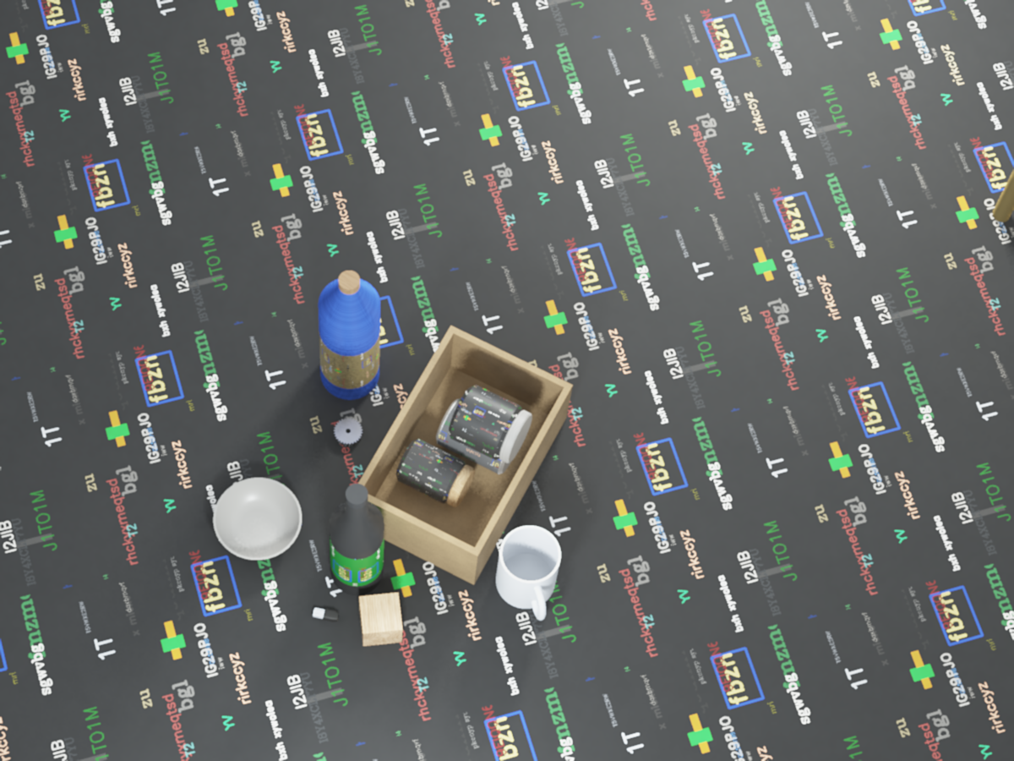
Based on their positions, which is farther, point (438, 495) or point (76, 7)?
point (76, 7)

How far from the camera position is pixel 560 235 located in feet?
12.403

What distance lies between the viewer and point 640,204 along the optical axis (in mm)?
3811

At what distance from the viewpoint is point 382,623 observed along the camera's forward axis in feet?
11.308

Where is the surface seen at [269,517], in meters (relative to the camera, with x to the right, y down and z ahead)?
(-0.346, 0.200, 3.558)

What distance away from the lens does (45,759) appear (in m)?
3.396

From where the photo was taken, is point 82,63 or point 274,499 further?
point 82,63

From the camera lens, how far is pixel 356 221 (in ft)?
12.371

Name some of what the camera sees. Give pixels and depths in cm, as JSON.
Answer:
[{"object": "jar", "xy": [489, 424], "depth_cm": 346.8}, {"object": "bowl", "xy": [257, 518], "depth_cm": 355.6}]

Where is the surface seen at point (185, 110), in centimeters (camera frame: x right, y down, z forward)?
(-50.5, -42.4, 383.5)

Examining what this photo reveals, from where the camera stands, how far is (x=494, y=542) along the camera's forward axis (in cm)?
353.6

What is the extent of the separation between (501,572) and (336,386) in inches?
15.34

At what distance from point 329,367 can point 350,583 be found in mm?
322

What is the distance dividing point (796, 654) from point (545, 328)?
626mm

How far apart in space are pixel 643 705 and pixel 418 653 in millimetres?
329

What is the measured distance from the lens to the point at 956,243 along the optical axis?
3.814 m

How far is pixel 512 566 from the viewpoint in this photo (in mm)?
3548
